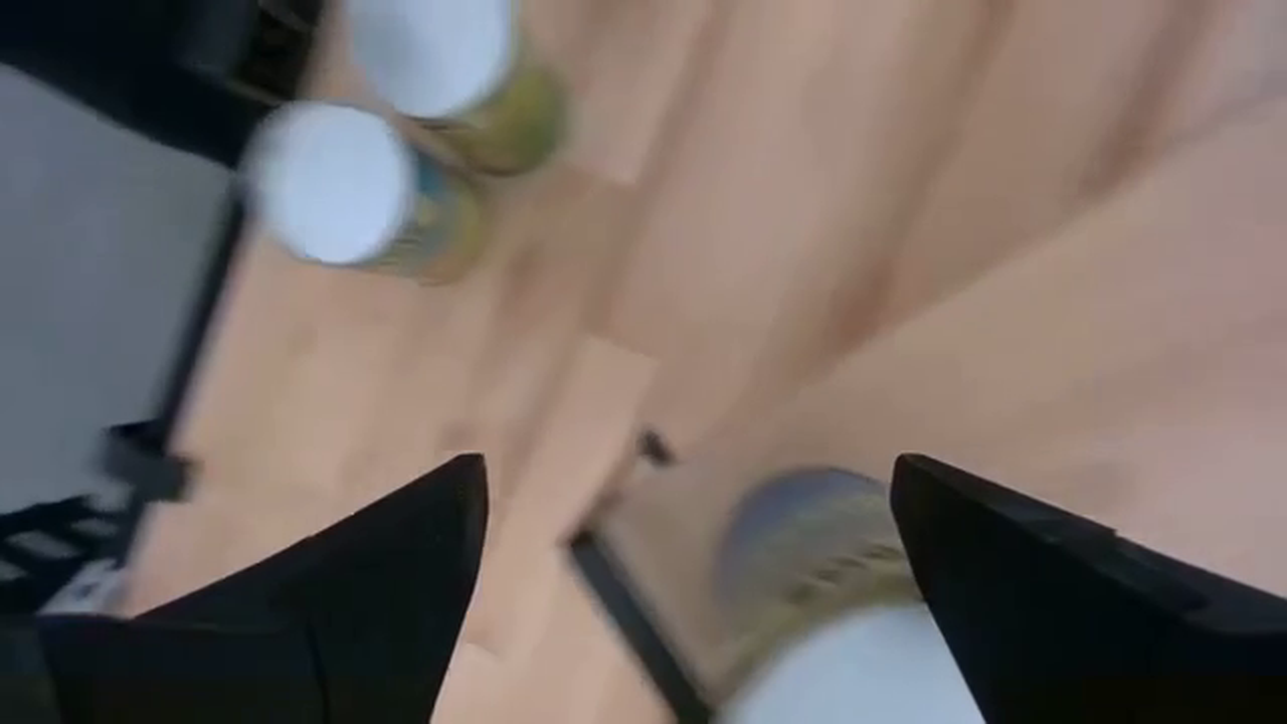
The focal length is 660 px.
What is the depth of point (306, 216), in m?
0.26
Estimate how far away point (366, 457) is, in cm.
36.8
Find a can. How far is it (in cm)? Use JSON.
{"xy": [364, 204], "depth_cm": 25.9}
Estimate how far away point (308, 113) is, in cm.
26.0
